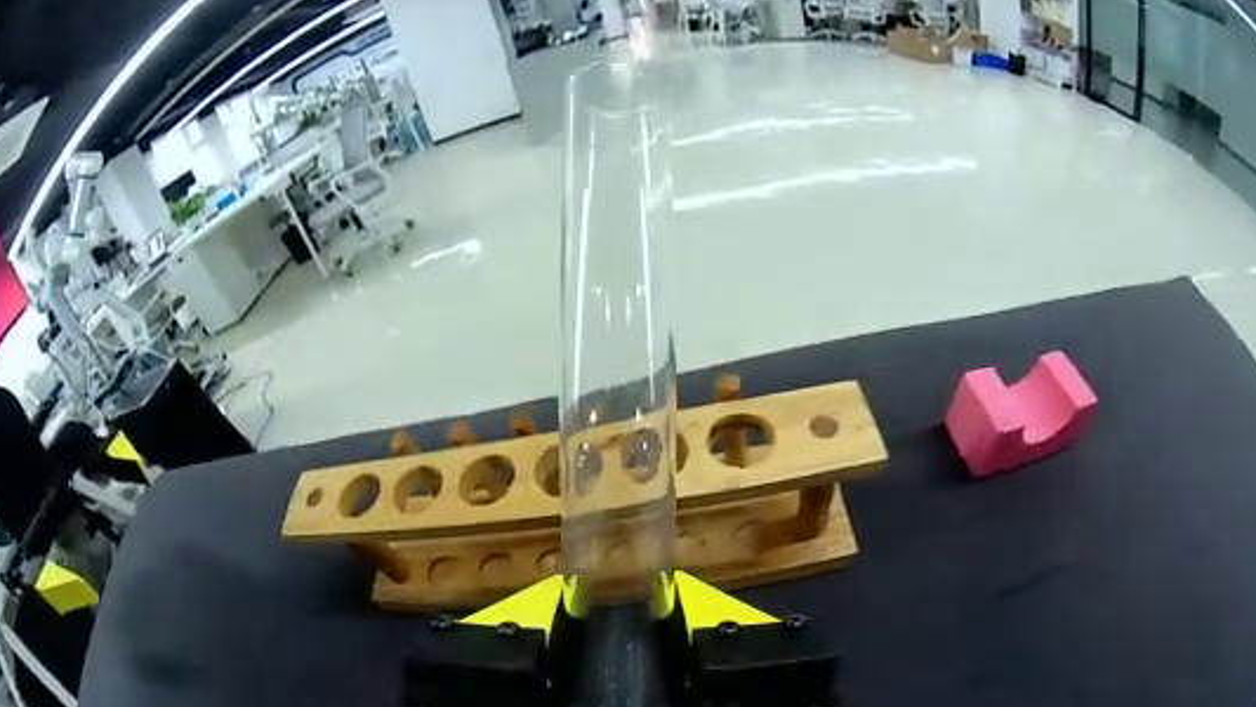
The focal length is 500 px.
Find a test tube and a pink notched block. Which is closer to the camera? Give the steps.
Test tube: at (613, 326), depth ≈ 9.4 cm
Pink notched block: at (1002, 427), depth ≈ 18.6 cm
Compare the depths: 9.4 < 18.6
Closer to the camera: test tube
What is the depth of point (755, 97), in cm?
341.0
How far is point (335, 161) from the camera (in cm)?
258.3
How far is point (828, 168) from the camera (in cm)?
239.8
